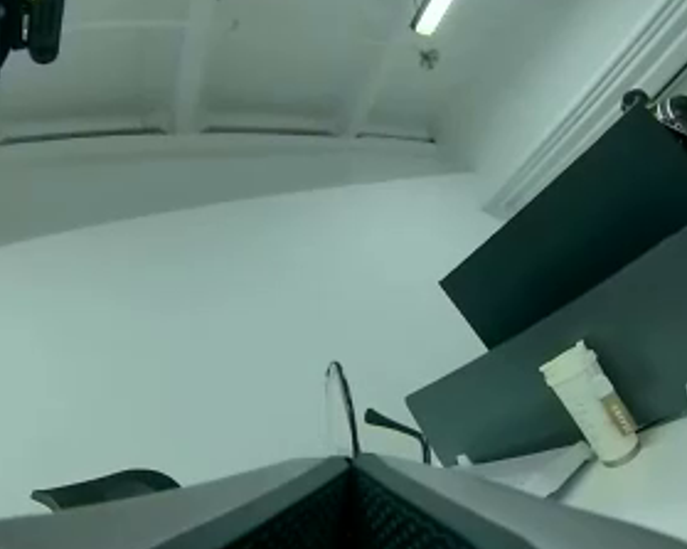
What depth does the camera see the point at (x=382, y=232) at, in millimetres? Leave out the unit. 2637
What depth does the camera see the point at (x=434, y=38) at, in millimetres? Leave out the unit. 2798
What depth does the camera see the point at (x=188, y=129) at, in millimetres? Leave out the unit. 2638
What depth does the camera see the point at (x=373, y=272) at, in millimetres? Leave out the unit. 2372
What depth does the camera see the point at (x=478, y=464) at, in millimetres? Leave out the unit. 807
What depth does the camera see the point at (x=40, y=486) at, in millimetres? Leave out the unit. 1147
